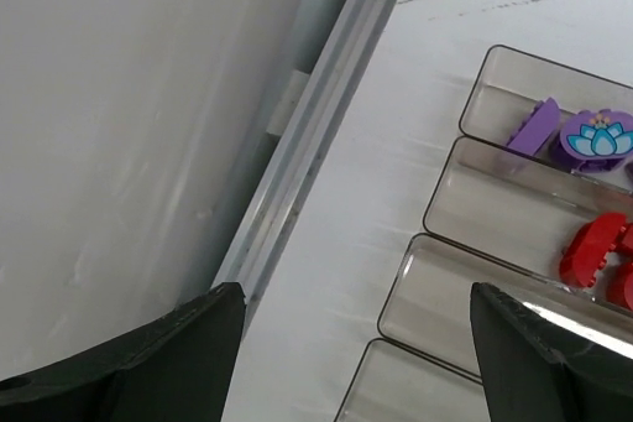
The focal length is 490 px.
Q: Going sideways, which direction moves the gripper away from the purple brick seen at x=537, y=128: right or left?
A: left
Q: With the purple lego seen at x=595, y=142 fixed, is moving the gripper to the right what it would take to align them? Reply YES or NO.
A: YES
